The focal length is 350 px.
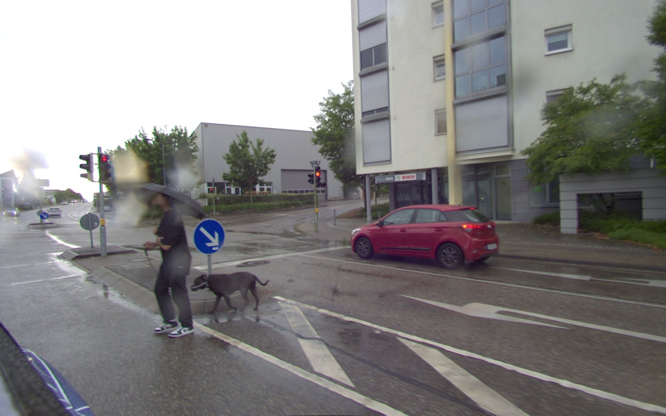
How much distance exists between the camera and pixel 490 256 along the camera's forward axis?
7.72m

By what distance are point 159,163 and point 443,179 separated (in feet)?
109

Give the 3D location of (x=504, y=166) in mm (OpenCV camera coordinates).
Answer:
(9528, -2101, 18683)

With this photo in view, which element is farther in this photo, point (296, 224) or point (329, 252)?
point (296, 224)

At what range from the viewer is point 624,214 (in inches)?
492

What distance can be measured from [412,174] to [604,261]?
1166cm

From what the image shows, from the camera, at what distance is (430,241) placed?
8152 mm

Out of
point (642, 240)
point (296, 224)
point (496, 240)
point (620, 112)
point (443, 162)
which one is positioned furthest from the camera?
point (296, 224)

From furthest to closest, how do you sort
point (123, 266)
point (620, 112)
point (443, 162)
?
1. point (443, 162)
2. point (620, 112)
3. point (123, 266)

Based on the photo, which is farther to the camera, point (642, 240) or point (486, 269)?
point (642, 240)

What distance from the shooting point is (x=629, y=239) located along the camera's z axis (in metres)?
10.3

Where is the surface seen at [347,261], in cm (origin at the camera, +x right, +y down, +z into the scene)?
(53, 145, 947)

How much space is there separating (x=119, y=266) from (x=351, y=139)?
60.0 ft

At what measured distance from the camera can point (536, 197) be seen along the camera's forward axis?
15951 millimetres

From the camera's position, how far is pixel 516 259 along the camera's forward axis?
9.04 m

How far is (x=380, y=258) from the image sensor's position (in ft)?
32.3

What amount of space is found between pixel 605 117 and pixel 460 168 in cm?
706

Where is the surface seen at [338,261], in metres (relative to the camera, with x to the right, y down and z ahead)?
(0.29, 1.47, 9.65)

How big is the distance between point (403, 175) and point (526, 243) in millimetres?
11971

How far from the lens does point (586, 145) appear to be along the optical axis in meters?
12.0

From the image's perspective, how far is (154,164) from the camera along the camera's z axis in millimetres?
37466

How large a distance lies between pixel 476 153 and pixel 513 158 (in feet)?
5.29

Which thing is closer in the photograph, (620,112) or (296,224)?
(620,112)
